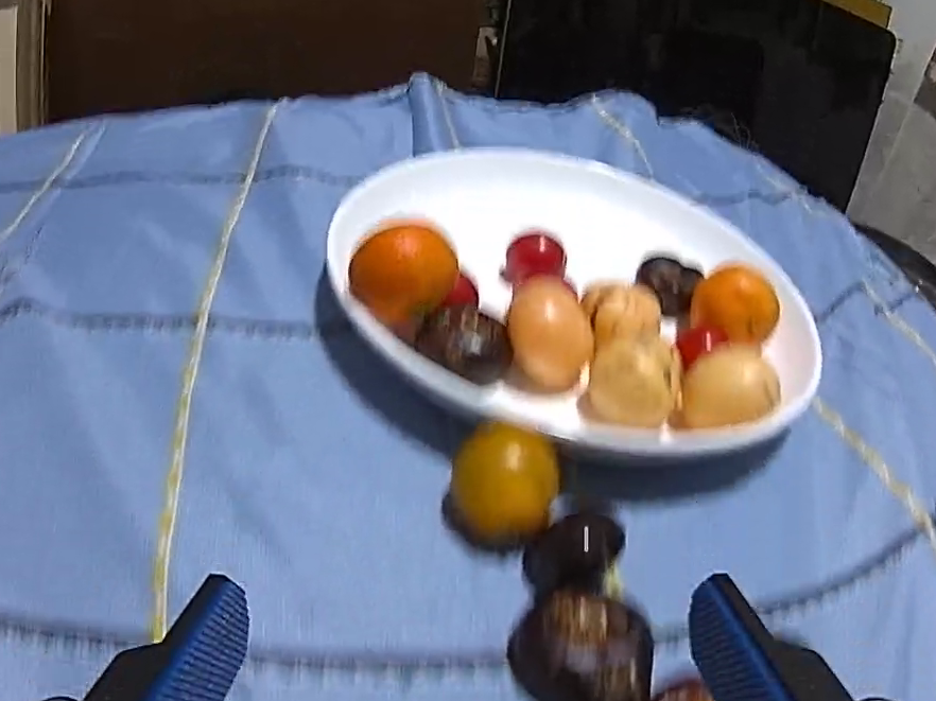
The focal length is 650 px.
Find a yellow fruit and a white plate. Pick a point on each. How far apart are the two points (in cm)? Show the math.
Yellow fruit: at (503, 483), depth: about 21.6 cm
White plate: at (686, 214), depth: about 39.4 cm
Difference across the image: about 20.1 cm
Depth difference = 39.4 - 21.6 = 17.8 cm
Distance = sqrt(difference across the image^2 + depth difference^2) = sqrt(20.1^2 + 17.8^2) = 26.8 cm
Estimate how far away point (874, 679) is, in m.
0.203
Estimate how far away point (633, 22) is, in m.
1.072
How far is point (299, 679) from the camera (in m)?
0.185
